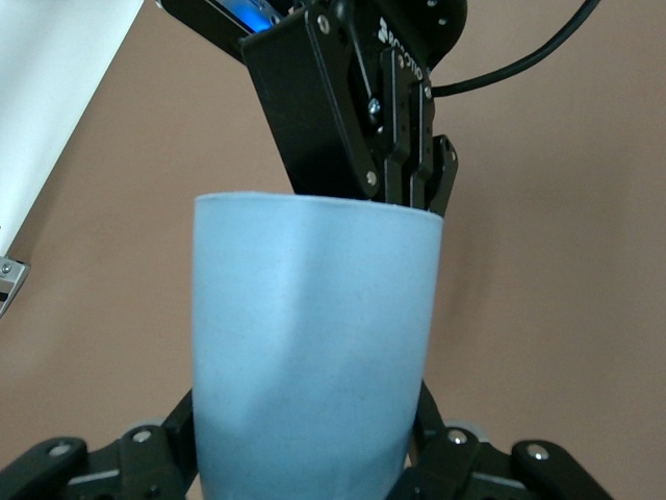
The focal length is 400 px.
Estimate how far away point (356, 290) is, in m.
0.107
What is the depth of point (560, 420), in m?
0.409
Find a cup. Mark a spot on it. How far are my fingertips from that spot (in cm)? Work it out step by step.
Where the fingertips would meet: at (310, 407), depth ≈ 16.4 cm
Cup: at (313, 299), depth ≈ 10.5 cm
Forward = object depth − fingertip depth = 10.5 − 16.4 = -5.9 cm
Right of the fingertips ≈ 0.4 cm
Down from the fingertips ≈ -5.1 cm
Total distance = √(forward² + right² + down²) = √((-5.9)² + 0.4² + (-5.1)²) = 7.8 cm
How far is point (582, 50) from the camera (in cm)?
50.9
